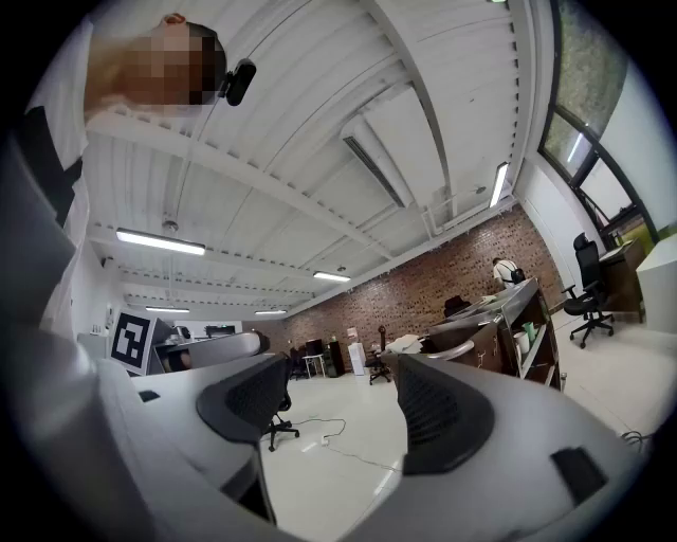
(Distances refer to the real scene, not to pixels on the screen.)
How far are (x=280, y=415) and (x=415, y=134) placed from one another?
451.6cm

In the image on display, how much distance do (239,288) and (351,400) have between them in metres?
3.86

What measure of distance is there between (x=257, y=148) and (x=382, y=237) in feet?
9.10

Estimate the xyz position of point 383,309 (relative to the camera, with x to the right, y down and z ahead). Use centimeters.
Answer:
(119.3, 105.2, 427.8)

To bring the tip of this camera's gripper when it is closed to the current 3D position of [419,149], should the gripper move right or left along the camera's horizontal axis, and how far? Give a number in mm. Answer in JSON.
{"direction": "right", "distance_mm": 829}

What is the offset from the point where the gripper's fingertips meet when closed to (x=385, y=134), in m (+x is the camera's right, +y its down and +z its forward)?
(0.414, -1.286, 1.044)

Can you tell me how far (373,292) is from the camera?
451.5 cm

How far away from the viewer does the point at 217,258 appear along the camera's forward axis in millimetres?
2425

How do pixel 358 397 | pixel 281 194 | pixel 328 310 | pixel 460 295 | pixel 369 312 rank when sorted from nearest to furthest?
pixel 281 194
pixel 358 397
pixel 460 295
pixel 369 312
pixel 328 310

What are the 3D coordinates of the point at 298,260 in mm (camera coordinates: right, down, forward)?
(-954, -247, 3585)

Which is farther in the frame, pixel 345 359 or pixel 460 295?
pixel 345 359

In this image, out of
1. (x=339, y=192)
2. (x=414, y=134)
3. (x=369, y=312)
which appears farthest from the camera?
(x=369, y=312)

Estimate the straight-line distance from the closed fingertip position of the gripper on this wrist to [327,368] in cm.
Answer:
544.7

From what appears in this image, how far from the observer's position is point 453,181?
2.02m

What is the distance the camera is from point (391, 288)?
13.778 ft

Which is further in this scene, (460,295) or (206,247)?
(460,295)

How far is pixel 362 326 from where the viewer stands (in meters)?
4.60

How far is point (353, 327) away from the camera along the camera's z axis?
4770 mm

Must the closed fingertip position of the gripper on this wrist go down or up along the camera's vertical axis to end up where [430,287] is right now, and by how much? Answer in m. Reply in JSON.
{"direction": "down", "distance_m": 0.330}

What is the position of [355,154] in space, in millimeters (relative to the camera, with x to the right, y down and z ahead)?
(152, -1150, 1349)

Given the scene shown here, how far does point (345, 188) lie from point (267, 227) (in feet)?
4.34

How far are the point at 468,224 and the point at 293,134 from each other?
3949mm

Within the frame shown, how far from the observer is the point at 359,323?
4.68 meters

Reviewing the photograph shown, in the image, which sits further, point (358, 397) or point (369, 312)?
point (369, 312)

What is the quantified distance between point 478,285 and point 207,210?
508.8cm

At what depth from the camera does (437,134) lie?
135.9 centimetres

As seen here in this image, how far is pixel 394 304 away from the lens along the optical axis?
13.474ft
